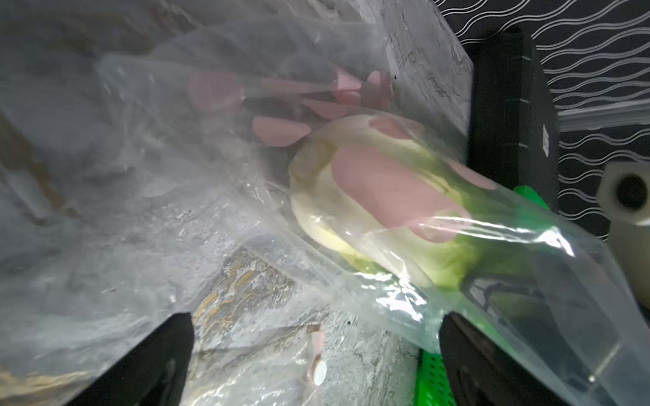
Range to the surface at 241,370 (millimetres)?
The surface at 241,370 sits about 174 millimetres away.
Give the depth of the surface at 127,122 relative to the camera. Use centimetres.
It's 12.2 centimetres away.
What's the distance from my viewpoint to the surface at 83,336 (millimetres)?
Estimated at 119 millimetres.
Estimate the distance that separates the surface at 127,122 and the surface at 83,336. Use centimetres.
Roughly 9.3 centimetres in a straight line.
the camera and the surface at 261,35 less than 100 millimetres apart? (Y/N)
N.
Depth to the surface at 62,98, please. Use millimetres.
Close to 106 millimetres.
